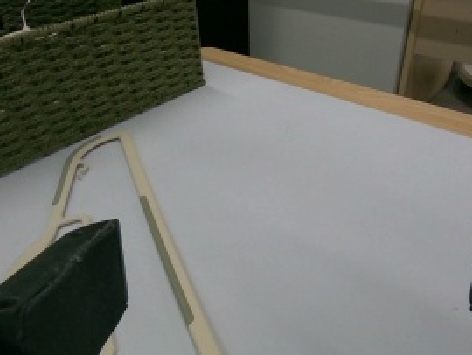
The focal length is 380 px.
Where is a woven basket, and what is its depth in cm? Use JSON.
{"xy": [2, 98], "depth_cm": 35.9}
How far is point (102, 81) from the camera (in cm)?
42.3
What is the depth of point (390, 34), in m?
1.370
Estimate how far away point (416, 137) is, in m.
0.403
